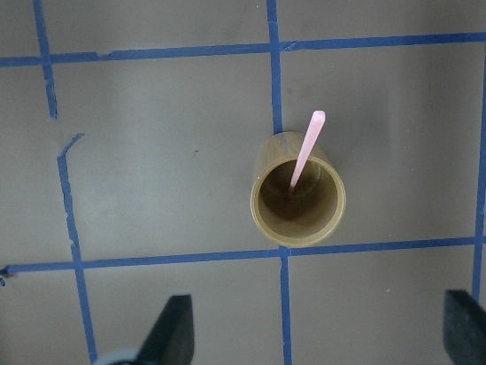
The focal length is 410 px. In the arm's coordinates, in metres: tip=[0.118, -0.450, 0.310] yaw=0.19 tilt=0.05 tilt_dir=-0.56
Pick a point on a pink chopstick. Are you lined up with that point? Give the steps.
Pink chopstick: pixel (306, 151)
Going straight down, the gripper lands at: (287, 166)
Gap right in the image ≈ 0.010 m
Gap up in the image ≈ 0.037 m
Image right, in the arm's axes = (cos(yaw), sin(yaw)) = (cos(0.19), sin(0.19)) = (0.982, 0.189)
Image up, in the arm's axes = (-sin(yaw), cos(yaw)) = (-0.189, 0.982)
Move = gap right × image right + gap up × image up = 0.010 × (0.982, 0.189) + 0.037 × (-0.189, 0.982) = (0.003, 0.038) m
Target = tip + move = (0.118, -0.450) + (0.003, 0.038) = (0.121, -0.412) m
Distance to move = √(0.003² + 0.038²) = 0.038 m
Lined up (within 0.02 m)? 0.038 ≥ 0.02, so no
